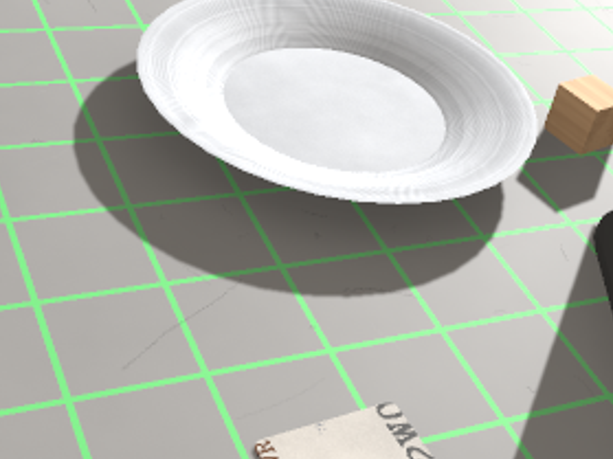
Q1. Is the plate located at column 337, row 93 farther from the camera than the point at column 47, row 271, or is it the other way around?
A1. That would be the plate located at column 337, row 93.

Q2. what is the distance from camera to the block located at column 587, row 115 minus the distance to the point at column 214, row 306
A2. The block located at column 587, row 115 is 11.7 cm farther back.

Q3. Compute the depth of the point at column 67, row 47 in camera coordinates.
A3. 52.7 cm, roughly.

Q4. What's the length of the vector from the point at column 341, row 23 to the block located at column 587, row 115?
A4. Around 13.6 cm.

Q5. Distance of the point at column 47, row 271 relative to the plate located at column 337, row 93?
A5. About 18.3 cm, straight-line.

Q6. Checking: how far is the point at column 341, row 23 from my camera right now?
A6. Roughly 57.2 cm from the viewpoint.

